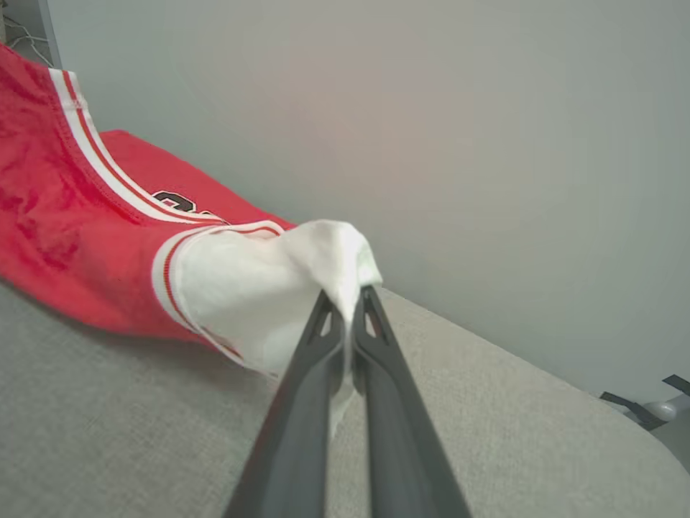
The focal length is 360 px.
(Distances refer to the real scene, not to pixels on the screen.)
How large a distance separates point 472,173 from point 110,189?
0.378 meters

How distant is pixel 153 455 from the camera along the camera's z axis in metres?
0.188

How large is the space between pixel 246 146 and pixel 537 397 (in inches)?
19.53

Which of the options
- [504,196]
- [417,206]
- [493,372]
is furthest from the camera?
[417,206]

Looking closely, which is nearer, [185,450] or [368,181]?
[185,450]

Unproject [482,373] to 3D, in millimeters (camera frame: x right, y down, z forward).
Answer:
(122, 102, 317)

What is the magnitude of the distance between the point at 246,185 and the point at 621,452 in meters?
0.581

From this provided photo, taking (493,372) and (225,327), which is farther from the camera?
(493,372)

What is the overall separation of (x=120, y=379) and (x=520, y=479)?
279 millimetres

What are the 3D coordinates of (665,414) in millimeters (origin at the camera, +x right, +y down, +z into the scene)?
(488, 236, 530)

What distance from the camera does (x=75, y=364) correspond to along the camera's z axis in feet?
0.676

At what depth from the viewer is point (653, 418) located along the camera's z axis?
1.768ft

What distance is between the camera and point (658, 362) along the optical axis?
1.597 ft

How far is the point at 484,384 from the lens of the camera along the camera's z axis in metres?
0.306

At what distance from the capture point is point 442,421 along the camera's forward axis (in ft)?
0.862

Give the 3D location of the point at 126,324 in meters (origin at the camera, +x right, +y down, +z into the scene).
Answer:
(-0.127, 0.038, 0.198)

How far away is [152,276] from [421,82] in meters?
0.356

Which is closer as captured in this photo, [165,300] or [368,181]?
[165,300]

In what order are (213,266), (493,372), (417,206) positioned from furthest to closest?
1. (417,206)
2. (493,372)
3. (213,266)

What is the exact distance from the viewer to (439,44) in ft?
1.196

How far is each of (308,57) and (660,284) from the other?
0.506 m

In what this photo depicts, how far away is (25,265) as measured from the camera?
0.217 m

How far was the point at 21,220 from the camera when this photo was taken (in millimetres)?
222
